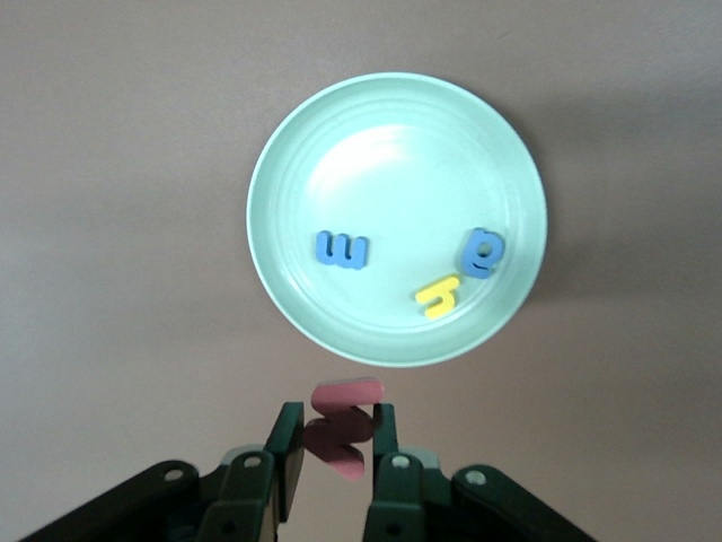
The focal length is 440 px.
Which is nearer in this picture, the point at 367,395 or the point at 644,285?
the point at 367,395

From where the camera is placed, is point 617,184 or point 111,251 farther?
point 111,251

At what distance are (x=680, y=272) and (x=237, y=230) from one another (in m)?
0.315

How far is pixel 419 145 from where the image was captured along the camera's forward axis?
287 millimetres

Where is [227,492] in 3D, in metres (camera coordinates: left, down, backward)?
(0.034, 0.053, -0.106)

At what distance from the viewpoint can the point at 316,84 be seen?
291 mm

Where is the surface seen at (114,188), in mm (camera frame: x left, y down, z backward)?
(197, -69, -342)

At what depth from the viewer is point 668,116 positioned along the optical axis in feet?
0.859

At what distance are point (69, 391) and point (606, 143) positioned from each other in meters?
0.507

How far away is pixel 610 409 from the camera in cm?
33.2

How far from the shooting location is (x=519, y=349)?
1.080ft

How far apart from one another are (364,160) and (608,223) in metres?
0.167

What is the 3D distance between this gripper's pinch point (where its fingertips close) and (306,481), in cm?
28.5

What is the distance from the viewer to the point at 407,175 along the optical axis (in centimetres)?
29.6

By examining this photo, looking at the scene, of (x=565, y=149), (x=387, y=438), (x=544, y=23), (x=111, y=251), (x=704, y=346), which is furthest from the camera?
(x=111, y=251)

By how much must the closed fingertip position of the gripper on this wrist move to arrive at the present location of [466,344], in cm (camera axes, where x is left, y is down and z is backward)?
(-8.2, -1.4, -14.4)

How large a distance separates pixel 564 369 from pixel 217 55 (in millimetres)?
336

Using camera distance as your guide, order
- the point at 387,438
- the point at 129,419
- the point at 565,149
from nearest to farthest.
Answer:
1. the point at 387,438
2. the point at 565,149
3. the point at 129,419

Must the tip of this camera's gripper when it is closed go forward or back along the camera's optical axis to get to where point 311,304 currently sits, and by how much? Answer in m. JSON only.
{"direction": "forward", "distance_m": 0.168}

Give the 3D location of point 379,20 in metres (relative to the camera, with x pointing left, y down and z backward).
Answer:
(-0.009, -0.159, -0.271)

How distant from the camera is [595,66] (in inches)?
10.22

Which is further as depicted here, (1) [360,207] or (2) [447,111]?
(1) [360,207]

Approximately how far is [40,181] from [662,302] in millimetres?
481

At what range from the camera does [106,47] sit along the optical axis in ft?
1.004

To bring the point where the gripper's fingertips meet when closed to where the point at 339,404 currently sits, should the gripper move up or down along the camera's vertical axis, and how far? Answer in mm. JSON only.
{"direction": "up", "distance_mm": 19}

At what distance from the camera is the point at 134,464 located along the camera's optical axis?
0.445m
